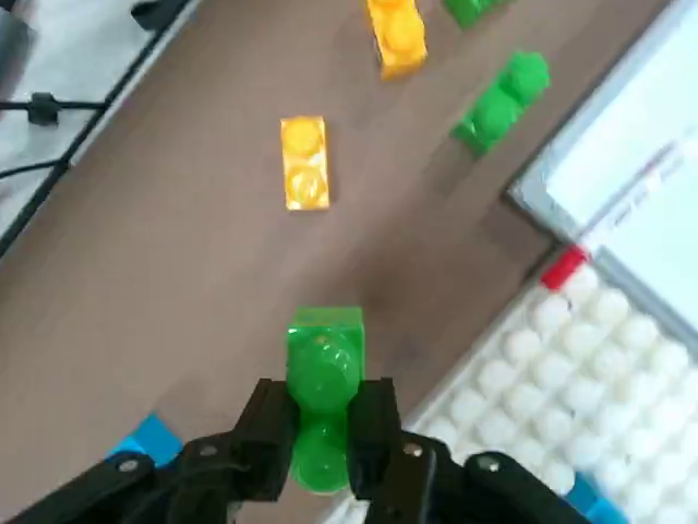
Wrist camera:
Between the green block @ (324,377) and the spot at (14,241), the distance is 35.0 cm.
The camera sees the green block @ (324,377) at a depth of 12.9 cm.
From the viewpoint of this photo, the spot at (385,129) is 33.3 cm away.
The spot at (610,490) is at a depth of 33.0 cm.
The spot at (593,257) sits 31.1 cm from the camera.
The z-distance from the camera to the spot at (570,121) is 30.5 cm.
